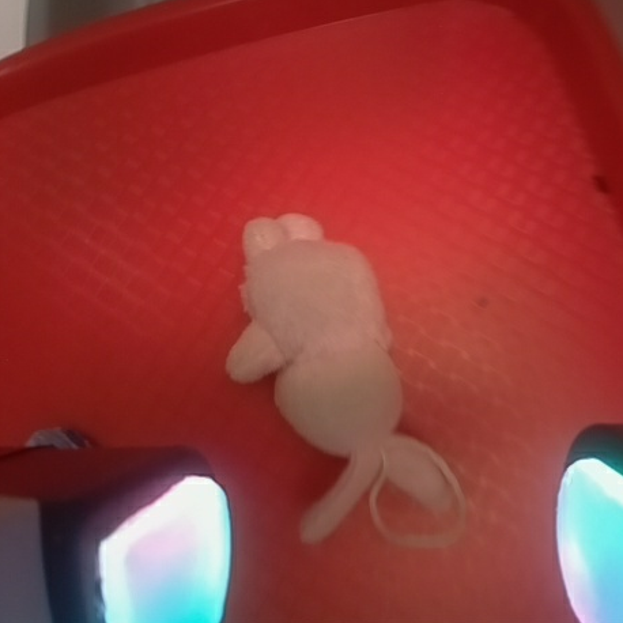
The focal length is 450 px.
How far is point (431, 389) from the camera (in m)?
0.155
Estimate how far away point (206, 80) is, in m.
0.179
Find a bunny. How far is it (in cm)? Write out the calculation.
Location: (320, 339)
Edge pixels: (261, 218), (364, 495)
Size in the image = sqrt((364 - 261)^2 + (495 - 218)^2) = 296 px
Actual size ≈ 8.8 cm
Distance = focal length * actual size / size in the image = 450 * 8.8 / 296 = 13.4 cm
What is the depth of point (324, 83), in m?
0.178
